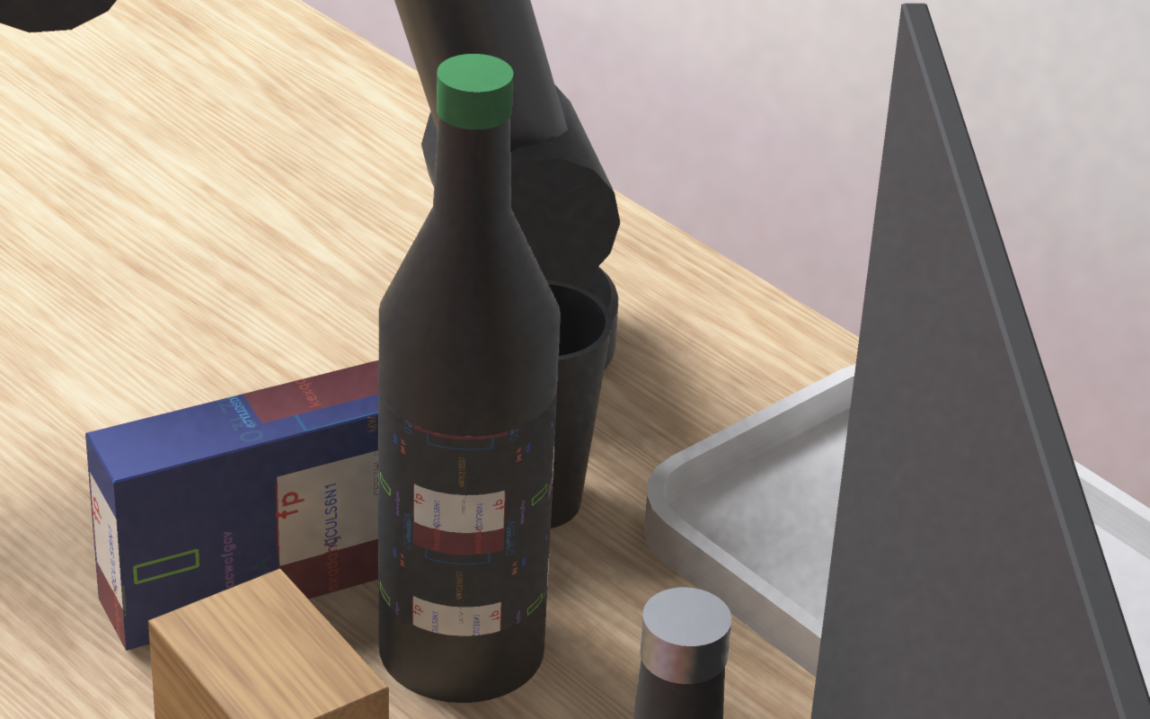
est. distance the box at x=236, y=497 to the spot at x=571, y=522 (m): 0.19
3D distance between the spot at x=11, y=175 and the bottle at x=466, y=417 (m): 0.53
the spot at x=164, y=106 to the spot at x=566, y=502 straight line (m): 0.45
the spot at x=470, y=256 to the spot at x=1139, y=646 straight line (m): 0.39
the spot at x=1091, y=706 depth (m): 0.60
